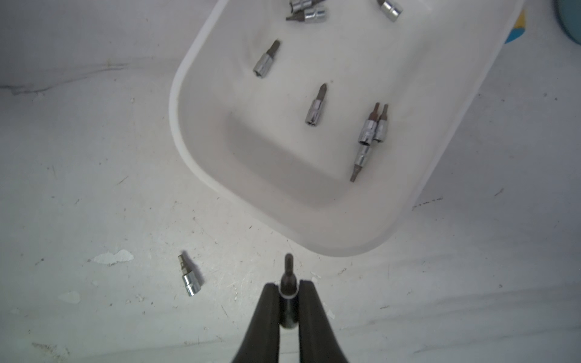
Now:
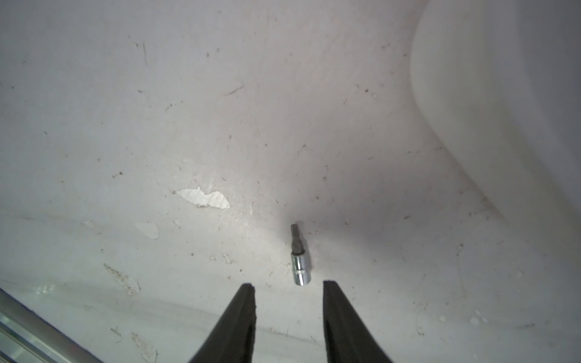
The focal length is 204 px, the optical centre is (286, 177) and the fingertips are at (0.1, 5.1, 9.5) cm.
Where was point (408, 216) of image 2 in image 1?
[251, 226]
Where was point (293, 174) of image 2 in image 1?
[173, 222]
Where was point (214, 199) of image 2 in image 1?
[121, 255]
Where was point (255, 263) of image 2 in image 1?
[161, 293]
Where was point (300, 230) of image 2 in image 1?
[186, 257]
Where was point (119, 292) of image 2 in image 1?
out of view
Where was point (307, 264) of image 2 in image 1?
[196, 279]
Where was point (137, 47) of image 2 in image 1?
[48, 169]
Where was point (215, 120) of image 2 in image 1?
[112, 202]
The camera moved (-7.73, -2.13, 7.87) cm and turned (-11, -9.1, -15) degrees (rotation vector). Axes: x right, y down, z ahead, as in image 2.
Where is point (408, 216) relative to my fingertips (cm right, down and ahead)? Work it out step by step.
Match in image 1: (251, 226)
Lens distortion: small
With the camera's turn undone = (251, 226) rotated by (11, 9.1, 15) degrees = (278, 180)
Shift in x = 278 - 408 = -130 px
Pixels from centre = 278 - 286 = -8 px
Depth = (focal length * move right - pixels from centre * move ahead) / shift = (204 * (-7.73) - (-8) * 7.87) / (-130) = (-1576.92 - (-62.96)) / (-130) = -1513.96 / (-130) = 11.6 cm
Right of the camera = (x - centre x) * depth / focal length = (408 - 286) * 11.6 / 204 = 6.9 cm
Down from the camera = (y - centre y) * depth / focal length = (216 - 177) * 11.6 / 204 = 2.2 cm
Offset = (right, down, depth) - fingertips = (6.9, 2.2, 11.6) - (0.1, 5.1, 9.5) = (6.8, -2.9, 2.1) cm
If I closed now, would that point be between the fingertips? no
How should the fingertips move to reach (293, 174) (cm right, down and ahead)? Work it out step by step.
Match in image 1: (173, 222)
Lens distortion: small
With the camera's turn undone = (173, 222) rotated by (11, 9.1, 15) degrees = (211, 157)
Shift in x = 211 - 293 = -82 px
Pixels from centre = 211 - 286 = -75 px
Depth = (focal length * move right - pixels from centre * move ahead) / shift = (204 * (-7.73) - (-75) * 7.87) / (-82) = (-1576.92 - (-590.25)) / (-82) = -986.67 / (-82) = 12.0 cm
Right of the camera = (x - centre x) * depth / focal length = (293 - 286) * 12.0 / 204 = 0.4 cm
Down from the camera = (y - centre y) * depth / focal length = (174 - 177) * 12.0 / 204 = -0.2 cm
Offset = (right, down, depth) - fingertips = (0.4, -0.2, 12.0) - (0.1, 5.1, 9.5) = (0.3, -5.3, 2.5) cm
If I closed now, would that point be between the fingertips? no
